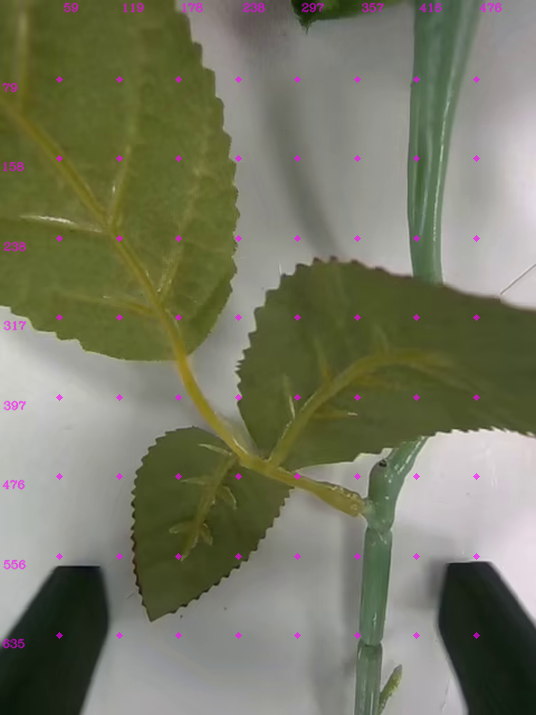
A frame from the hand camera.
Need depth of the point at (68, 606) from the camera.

About 86 mm

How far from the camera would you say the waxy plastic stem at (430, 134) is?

About 82 mm

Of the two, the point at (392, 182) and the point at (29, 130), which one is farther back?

The point at (392, 182)

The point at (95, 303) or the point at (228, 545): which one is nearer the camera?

The point at (95, 303)

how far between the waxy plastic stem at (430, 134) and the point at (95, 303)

About 68 mm

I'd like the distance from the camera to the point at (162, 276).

About 62 mm

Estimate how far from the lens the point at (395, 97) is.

About 81 mm

